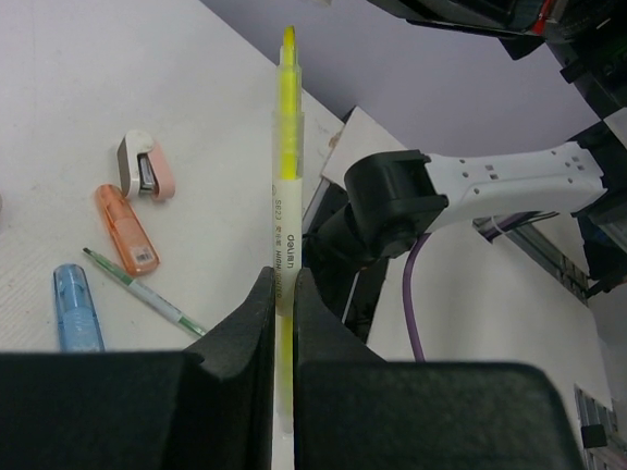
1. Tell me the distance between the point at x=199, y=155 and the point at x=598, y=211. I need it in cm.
42.0 cm
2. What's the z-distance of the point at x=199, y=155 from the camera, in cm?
45.0 cm
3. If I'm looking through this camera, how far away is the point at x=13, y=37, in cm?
38.4 cm
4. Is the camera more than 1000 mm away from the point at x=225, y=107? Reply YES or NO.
NO
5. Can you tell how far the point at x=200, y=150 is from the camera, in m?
0.453 m
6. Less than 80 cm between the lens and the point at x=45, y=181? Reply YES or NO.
YES
